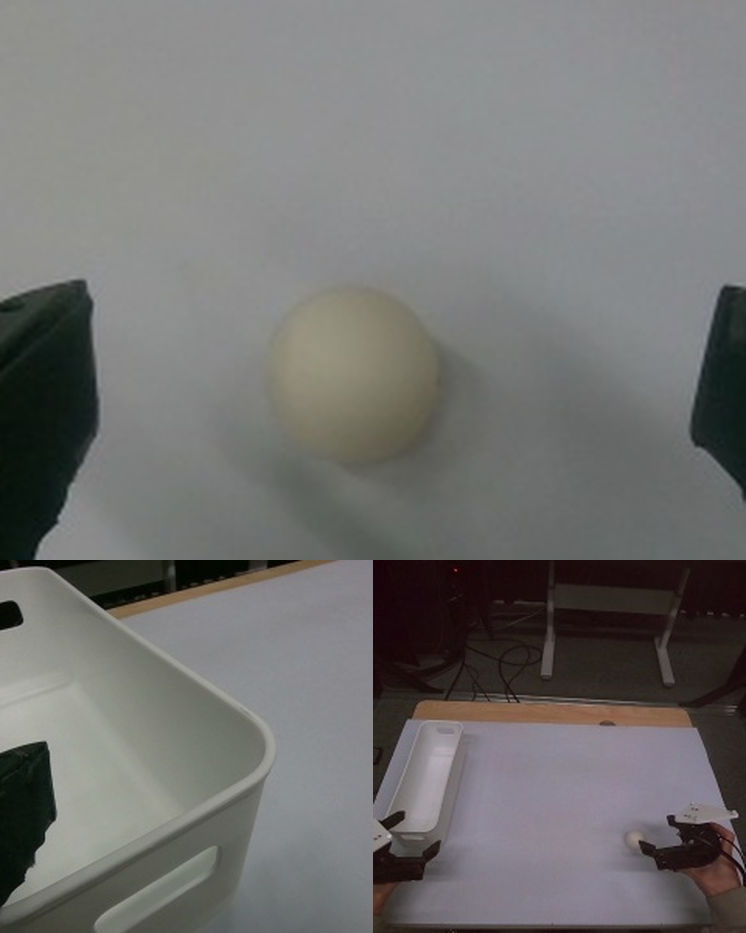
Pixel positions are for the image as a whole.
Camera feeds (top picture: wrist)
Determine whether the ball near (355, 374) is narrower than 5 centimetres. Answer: yep
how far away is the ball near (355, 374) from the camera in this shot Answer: 150 millimetres
